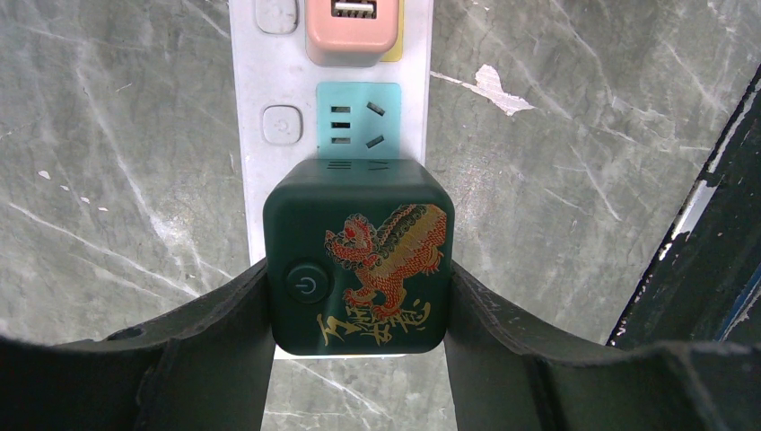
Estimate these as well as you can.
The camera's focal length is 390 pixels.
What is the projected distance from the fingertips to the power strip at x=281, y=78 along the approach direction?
57 mm
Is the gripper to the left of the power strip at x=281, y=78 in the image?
nope
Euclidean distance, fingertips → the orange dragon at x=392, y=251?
38 mm
